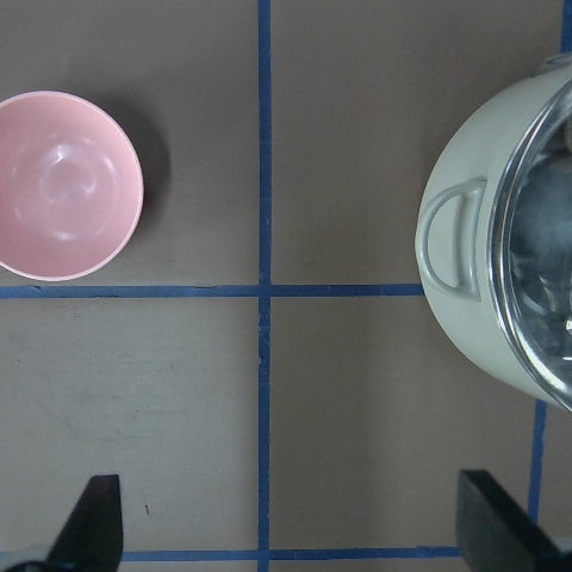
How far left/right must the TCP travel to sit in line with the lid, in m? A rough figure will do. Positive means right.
0.22
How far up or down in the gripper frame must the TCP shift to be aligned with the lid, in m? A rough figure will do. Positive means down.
-0.07
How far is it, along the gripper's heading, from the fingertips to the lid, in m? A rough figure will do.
0.26
